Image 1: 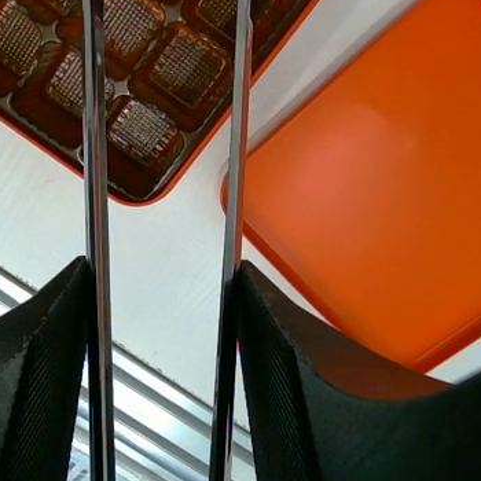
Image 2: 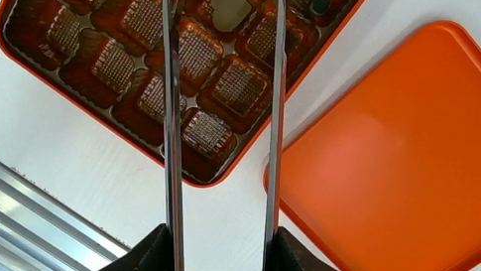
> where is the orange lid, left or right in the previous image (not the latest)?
Right
